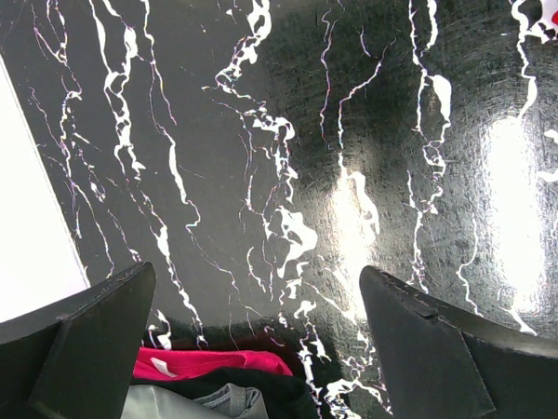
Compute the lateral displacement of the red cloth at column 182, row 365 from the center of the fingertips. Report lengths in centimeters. Estimate: 7 centimeters left.
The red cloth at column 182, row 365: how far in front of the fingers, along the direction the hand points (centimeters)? About 4 centimeters.
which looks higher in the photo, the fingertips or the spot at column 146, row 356 In the photo, the fingertips appear higher than the spot at column 146, row 356.
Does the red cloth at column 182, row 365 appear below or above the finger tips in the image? In the image, the red cloth at column 182, row 365 is below the finger tips.
